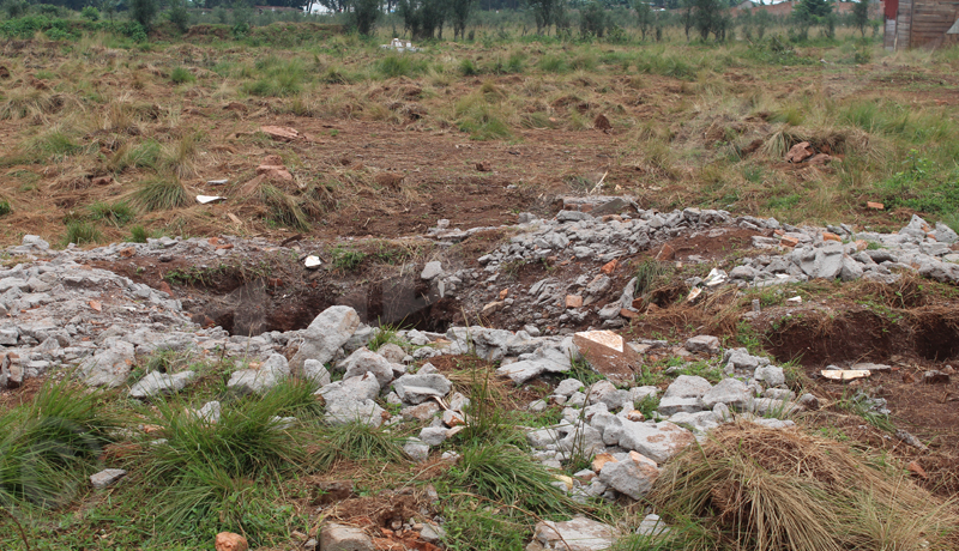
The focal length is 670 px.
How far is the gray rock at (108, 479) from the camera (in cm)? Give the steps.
Opposite edges: (92, 485), (125, 470)
Real size ≈ 11.5 cm
Apparent size = sqrt((125 - 92)^2 + (485 - 470)^2) = 36 px
Distance from the camera = focal length * real size / apparent size = 670 * 11.5 / 36 = 214.0 cm
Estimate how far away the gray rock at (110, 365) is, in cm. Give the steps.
Opposite edges: (80, 364), (134, 364)
Real size ≈ 22.9 cm
Apparent size = 134 - 80 = 54 px
Distance from the camera = focal length * real size / apparent size = 670 * 22.9 / 54 = 284.1 cm
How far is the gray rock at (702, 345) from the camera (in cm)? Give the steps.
Opposite edges: (684, 343), (720, 346)
Real size ≈ 17.2 cm
Apparent size = sqrt((720 - 684)^2 + (346 - 343)^2) = 36 px
Distance from the camera = focal length * real size / apparent size = 670 * 17.2 / 36 = 320.1 cm
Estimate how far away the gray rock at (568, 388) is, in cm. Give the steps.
Opposite edges: (555, 394), (577, 379)
Real size ≈ 11.3 cm
Apparent size = sqrt((577 - 555)^2 + (394 - 379)^2) = 27 px
Distance from the camera = focal length * real size / apparent size = 670 * 11.3 / 27 = 280.4 cm
